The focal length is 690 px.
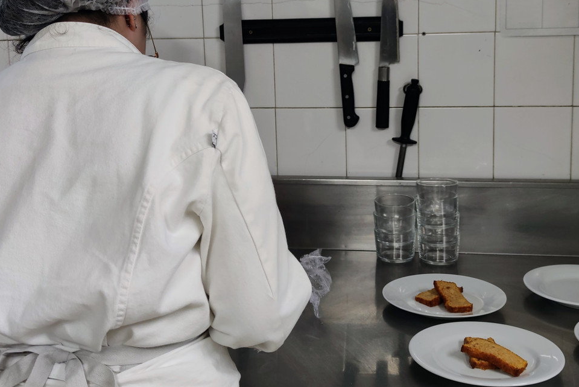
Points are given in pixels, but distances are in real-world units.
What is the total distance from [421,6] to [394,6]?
0.06m

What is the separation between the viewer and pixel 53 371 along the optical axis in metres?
0.86

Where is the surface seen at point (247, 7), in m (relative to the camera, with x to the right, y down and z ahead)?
(-0.10, -0.43, 1.59)

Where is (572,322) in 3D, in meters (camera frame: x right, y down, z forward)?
(0.50, 0.23, 1.25)

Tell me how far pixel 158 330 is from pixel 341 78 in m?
0.90

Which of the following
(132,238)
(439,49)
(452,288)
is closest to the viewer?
(132,238)

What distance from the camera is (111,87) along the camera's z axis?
79cm

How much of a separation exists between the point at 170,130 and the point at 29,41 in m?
0.35

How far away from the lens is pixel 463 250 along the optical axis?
5.19 ft

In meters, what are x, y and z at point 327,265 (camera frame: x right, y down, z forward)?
(0.08, 0.16, 1.56)

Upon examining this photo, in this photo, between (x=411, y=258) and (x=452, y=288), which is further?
(x=411, y=258)

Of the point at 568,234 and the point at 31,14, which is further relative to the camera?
the point at 568,234

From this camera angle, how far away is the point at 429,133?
1.59 meters

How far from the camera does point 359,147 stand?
1621mm

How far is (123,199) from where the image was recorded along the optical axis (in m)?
0.77

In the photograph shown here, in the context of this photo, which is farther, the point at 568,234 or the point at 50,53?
the point at 568,234

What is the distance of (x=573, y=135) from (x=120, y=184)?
1121 mm

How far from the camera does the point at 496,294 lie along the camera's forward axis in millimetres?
1317

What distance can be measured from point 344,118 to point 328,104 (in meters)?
0.05

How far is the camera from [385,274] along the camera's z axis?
4.90 feet

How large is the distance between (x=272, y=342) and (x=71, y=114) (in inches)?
14.9

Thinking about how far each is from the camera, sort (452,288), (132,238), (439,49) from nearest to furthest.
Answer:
1. (132,238)
2. (452,288)
3. (439,49)

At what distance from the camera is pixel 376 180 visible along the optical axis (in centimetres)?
157
